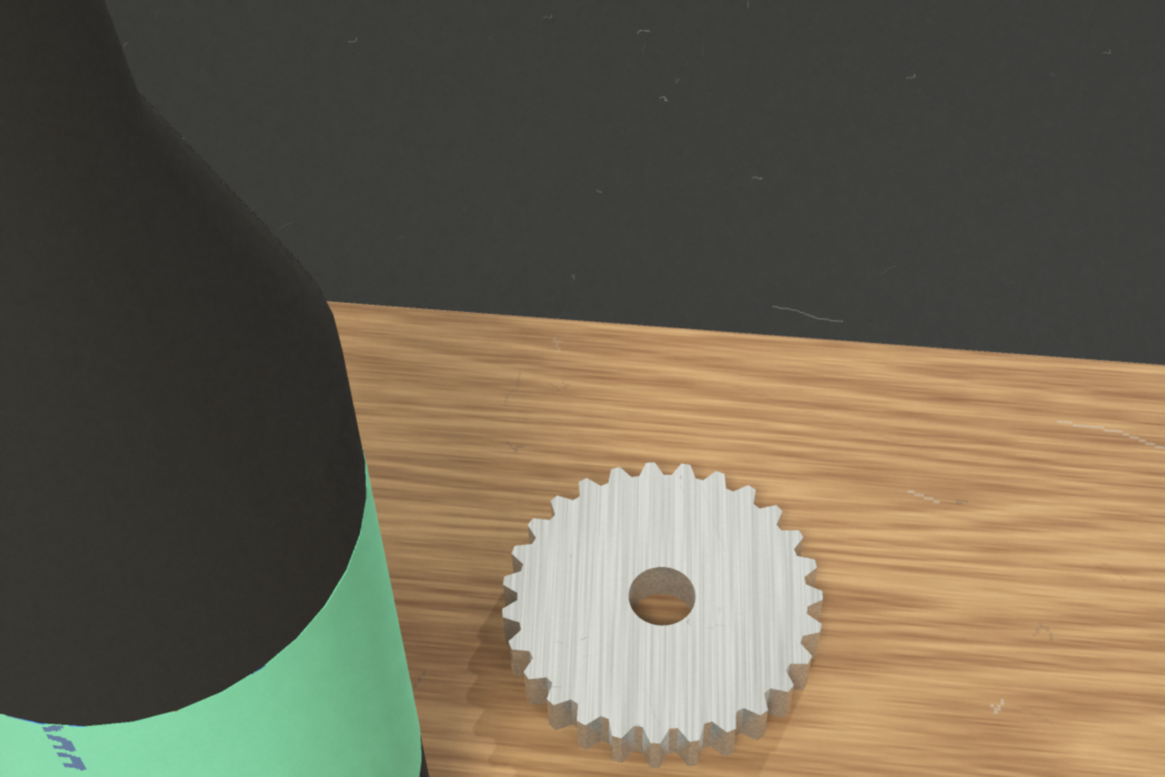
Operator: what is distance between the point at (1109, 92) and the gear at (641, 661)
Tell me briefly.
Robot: The distance of the point at (1109, 92) from the gear at (641, 661) is about 103.8 centimetres.
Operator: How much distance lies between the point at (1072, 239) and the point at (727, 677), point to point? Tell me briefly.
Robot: Between the point at (1072, 239) and the point at (727, 677), the distance is 93.0 centimetres.
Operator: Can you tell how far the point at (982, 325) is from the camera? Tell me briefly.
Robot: The camera is separated from the point at (982, 325) by 116.7 centimetres.
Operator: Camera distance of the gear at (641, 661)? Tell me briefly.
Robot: The gear at (641, 661) lies at roughly 33.4 centimetres from the camera.
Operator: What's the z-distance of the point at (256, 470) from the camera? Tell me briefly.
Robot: Relative to the camera, the point at (256, 470) sits at a depth of 19.8 centimetres.
